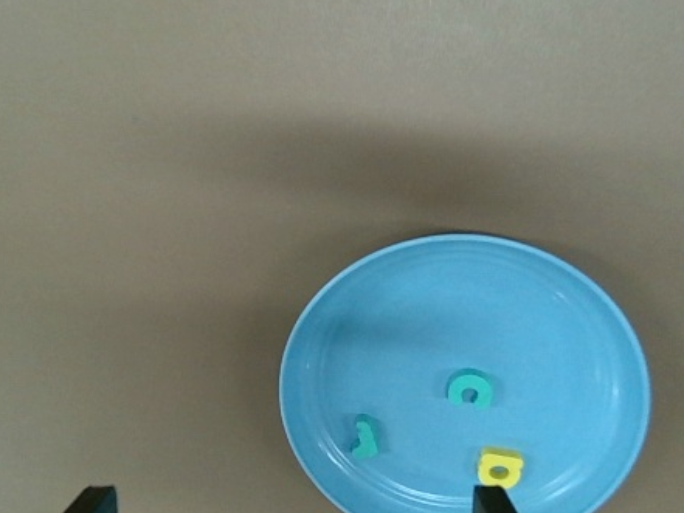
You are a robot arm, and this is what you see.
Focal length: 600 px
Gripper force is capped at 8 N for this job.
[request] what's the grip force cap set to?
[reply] 8 N
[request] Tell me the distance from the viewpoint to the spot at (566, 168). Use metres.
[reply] Around 0.306 metres.
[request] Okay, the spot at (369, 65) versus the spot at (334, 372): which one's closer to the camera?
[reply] I'd say the spot at (369, 65).
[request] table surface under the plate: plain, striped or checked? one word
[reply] Plain
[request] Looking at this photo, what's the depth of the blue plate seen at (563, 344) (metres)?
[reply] Maybe 0.328 metres.
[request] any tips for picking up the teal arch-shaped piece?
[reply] Pinch it lightly across its sides and keep the fingertips from pressing hard into the plate.
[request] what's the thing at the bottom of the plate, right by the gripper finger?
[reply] It's a small yellow piece with a hole in it, shaped like a letter.
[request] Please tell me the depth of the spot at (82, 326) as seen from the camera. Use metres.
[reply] Roughly 0.378 metres from the viewpoint.
